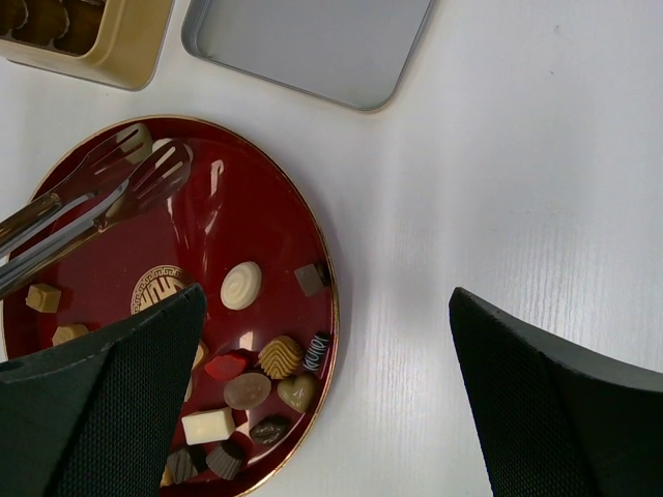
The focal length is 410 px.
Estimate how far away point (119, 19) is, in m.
0.297
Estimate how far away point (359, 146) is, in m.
0.294
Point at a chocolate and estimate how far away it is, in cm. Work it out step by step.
Pixel: (272, 429)
Edges: (255, 441), (285, 418)
Apparent span = sqrt((285 - 255)^2 + (441 - 418)^2) = 38 px
Real span: about 2.8 cm
Distance from the camera = focal length * real span / apparent span = 410 * 2.8 / 38 = 30.2 cm
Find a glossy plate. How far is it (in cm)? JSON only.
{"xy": [238, 212], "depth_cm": 31.3}
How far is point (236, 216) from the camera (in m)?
0.314
